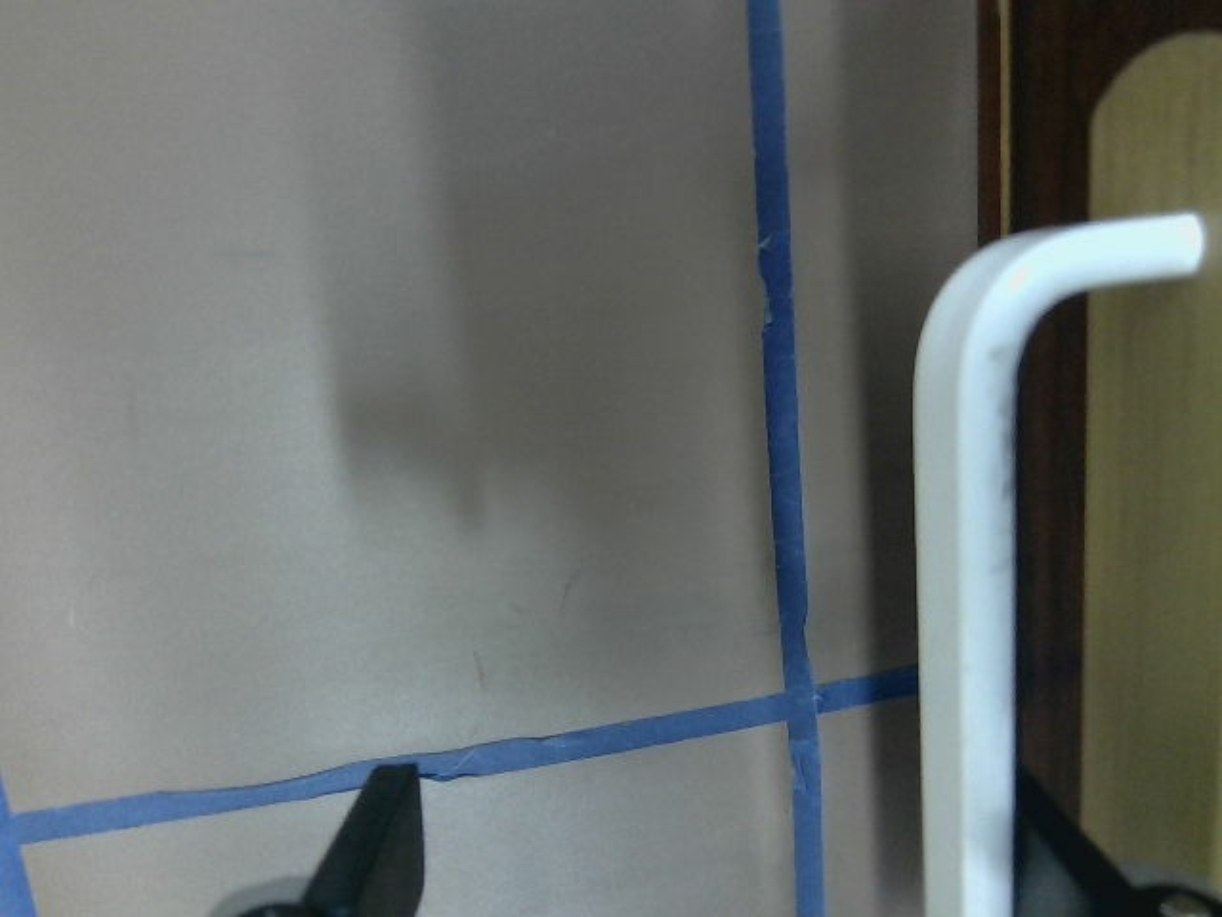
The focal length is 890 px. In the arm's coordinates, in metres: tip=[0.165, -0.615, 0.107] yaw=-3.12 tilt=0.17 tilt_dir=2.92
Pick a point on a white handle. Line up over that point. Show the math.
White handle: at (986, 310)
Spot straight below the gripper: (597, 596)
Gap right in the image ≈ 0.047 m
Gap up in the image ≈ 0.083 m
Image right, in the arm's axes = (cos(yaw), sin(yaw)) = (cos(-3.12), sin(-3.12)) = (-1.000, -0.022)
Image up, in the arm's axes = (-sin(yaw), cos(yaw)) = (0.022, -1.000)
Move = gap right * image right + gap up * image up = 0.047 * (-1.000, -0.022) + 0.083 * (0.022, -1.000) = (-0.045, -0.084) m
New position = tip + move = (0.165, -0.615) + (-0.045, -0.084) = (0.120, -0.699) m
Distance to move = sqrt((-0.045)^2 + (-0.084)^2) = 0.095 m
Lined up to begin with (within 0.02 m)? 0.095 >= 0.02, so no
